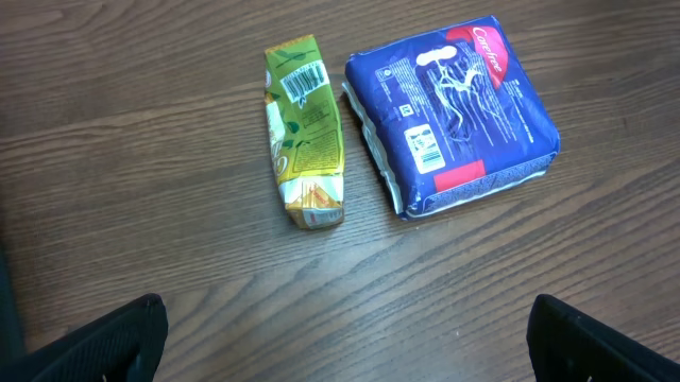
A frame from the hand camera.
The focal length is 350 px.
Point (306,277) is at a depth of 26.1 cm.
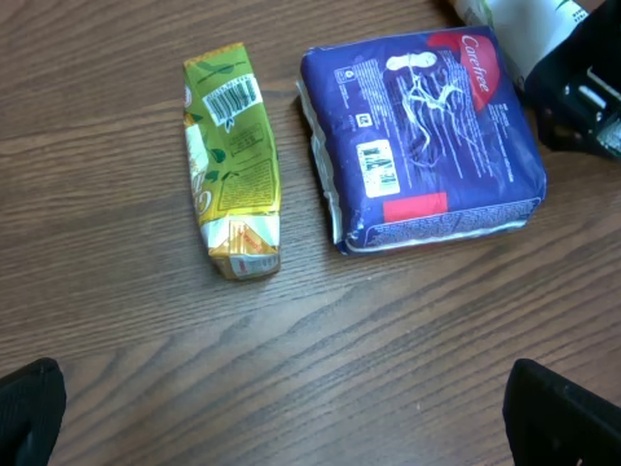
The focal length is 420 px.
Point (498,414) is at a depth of 9.2 cm.
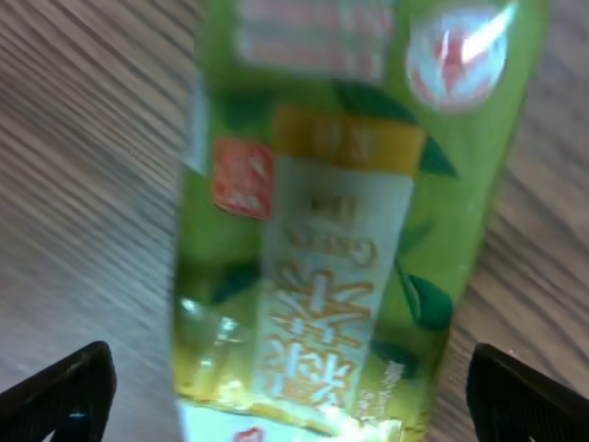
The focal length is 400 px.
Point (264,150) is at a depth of 7.4 cm.
